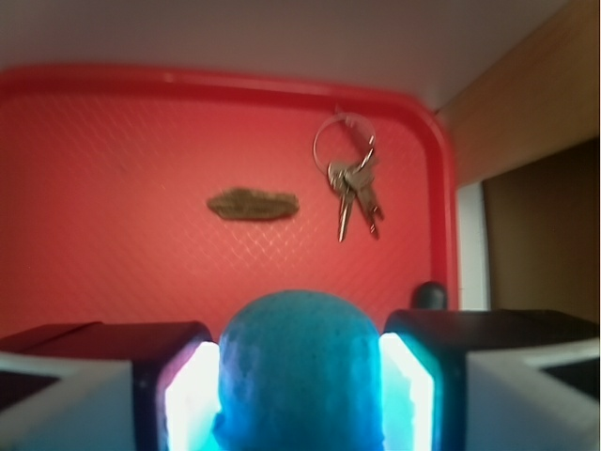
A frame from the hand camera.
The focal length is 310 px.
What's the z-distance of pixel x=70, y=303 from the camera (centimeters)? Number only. 21.6
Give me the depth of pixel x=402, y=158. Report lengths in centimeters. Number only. 27.0
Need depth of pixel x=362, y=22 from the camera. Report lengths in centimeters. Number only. 19.7
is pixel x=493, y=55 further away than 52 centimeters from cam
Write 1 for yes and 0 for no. 0
